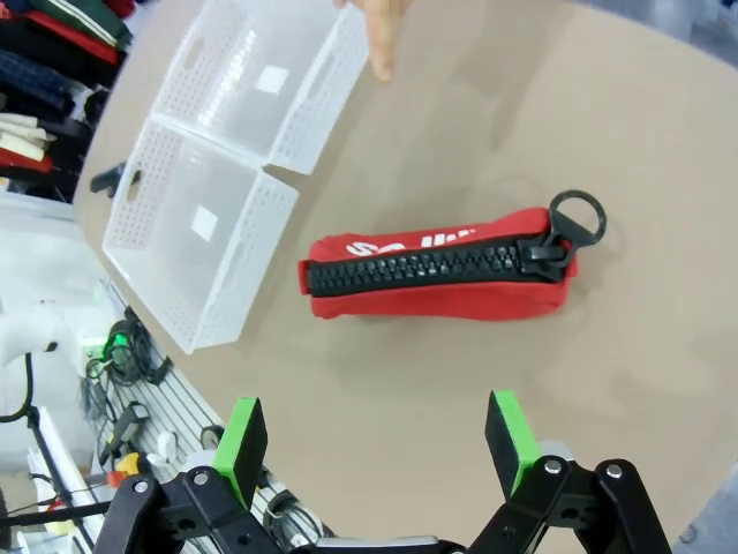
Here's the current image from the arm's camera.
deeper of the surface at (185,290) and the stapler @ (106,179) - the stapler @ (106,179)
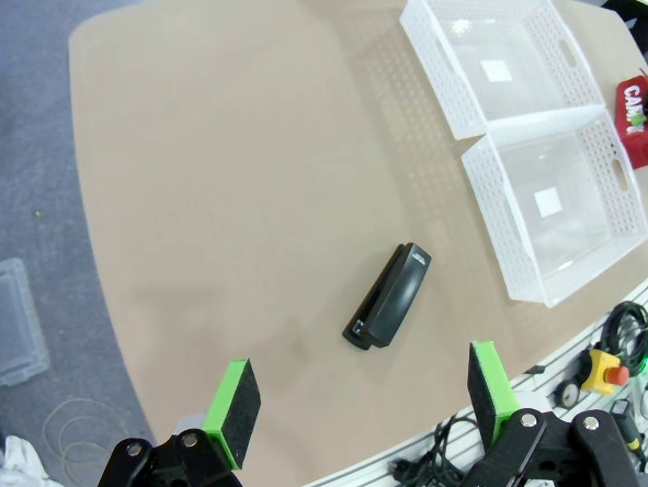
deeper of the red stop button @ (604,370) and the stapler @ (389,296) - the red stop button
